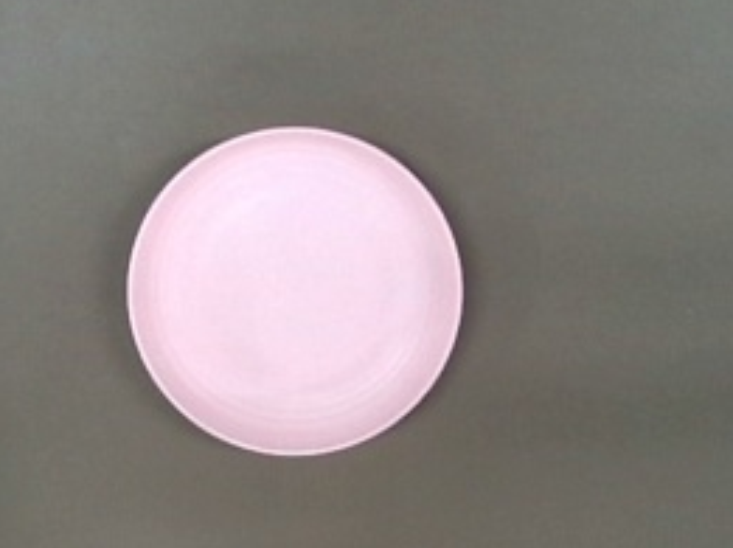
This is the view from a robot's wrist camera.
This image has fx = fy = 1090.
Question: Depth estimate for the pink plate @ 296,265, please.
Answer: 66.5 cm

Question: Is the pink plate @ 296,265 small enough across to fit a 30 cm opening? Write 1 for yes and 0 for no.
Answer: 1

